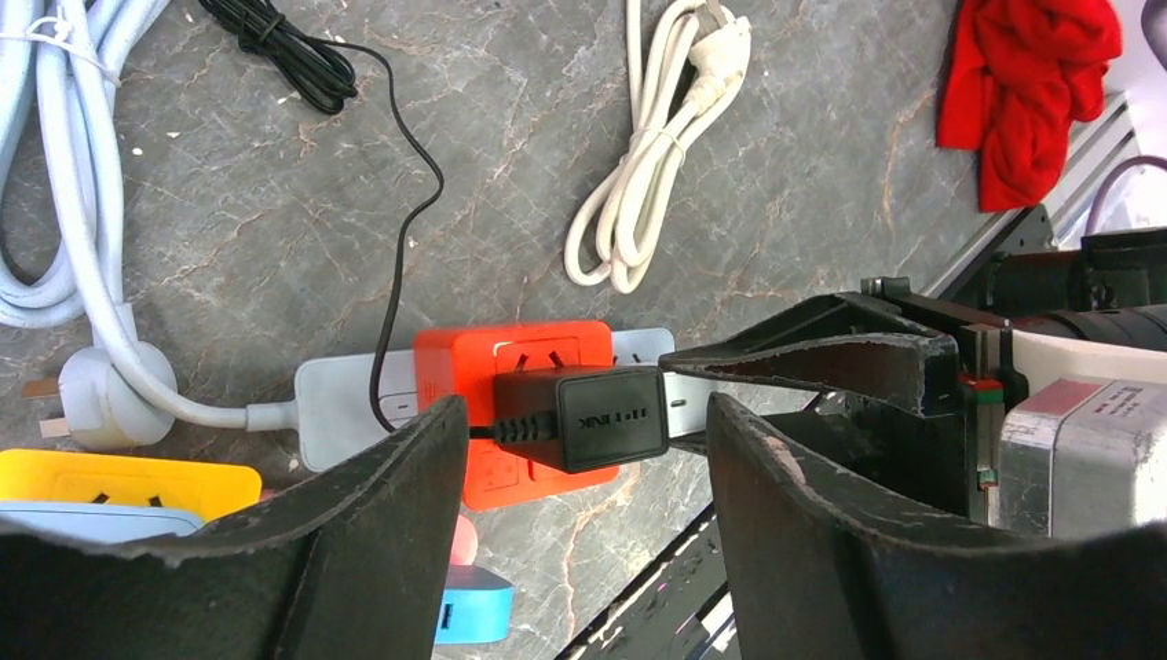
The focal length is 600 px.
In the real world, how wide is the plug near (581,415)? Measure in centimeters. Tell me briefly.
It's about 2.8 cm across.
Which lies at the greater depth: the white power strip near (337,426) or the plug near (581,415)? Tell me briefly.
The white power strip, by depth.
In the actual world, the plug near (581,415) is how far from the white power strip near (337,426)? Measure in centimeters. Tell me briefly.
roughly 11.9 cm
What is the longest measurement of the plug near (581,415)? Measure in centimeters. Tell me briefly.
Probably 5.2 cm.
